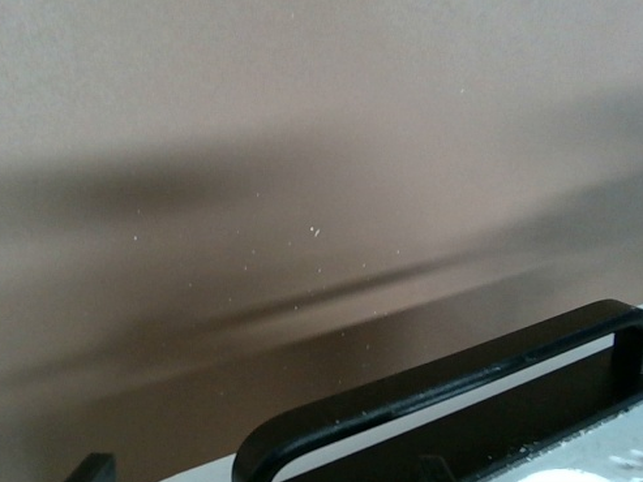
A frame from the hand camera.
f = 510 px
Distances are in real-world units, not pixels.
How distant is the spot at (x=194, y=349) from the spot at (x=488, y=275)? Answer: about 219 millimeters
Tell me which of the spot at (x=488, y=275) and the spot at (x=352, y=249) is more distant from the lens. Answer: the spot at (x=488, y=275)
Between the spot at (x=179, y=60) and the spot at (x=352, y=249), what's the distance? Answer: about 145 millimeters
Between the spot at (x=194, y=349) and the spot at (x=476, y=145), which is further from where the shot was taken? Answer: the spot at (x=476, y=145)
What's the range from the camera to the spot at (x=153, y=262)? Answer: about 258 millimeters
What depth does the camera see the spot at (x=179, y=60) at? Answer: about 243 millimeters
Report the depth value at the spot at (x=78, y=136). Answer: about 230 millimeters
